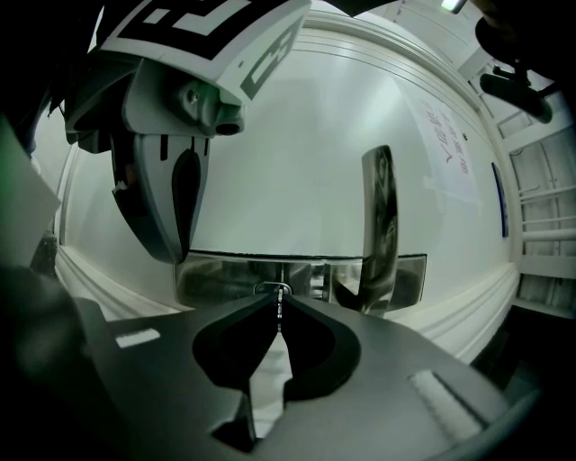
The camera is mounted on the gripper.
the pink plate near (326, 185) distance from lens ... Pink plate not visible
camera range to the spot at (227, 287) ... 13.0 centimetres
